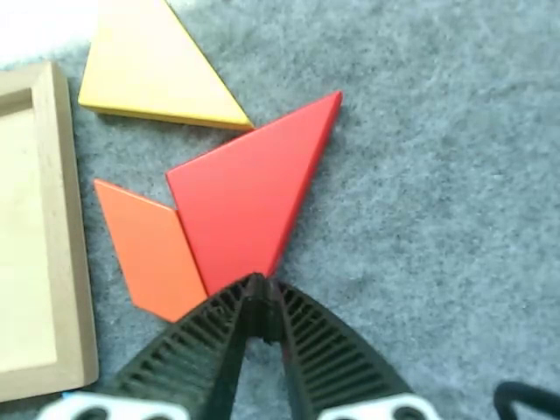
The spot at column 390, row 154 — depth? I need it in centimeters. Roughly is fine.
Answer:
13
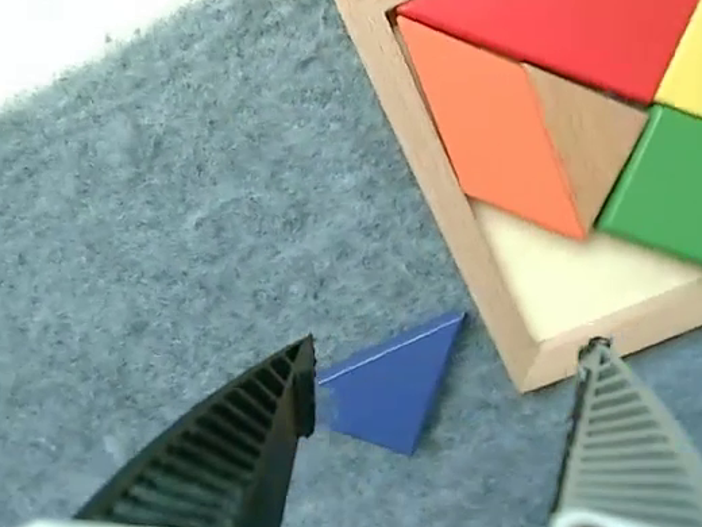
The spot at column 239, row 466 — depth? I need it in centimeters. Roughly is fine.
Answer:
9
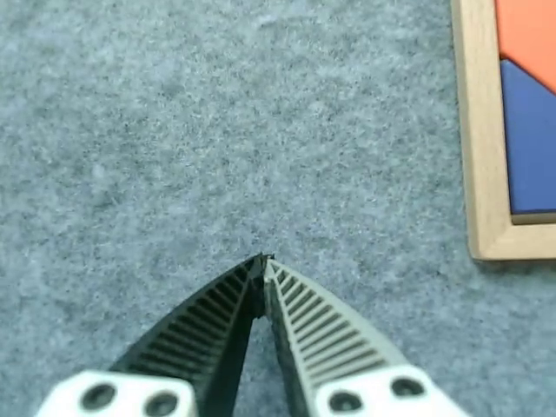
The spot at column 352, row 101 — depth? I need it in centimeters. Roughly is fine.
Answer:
13
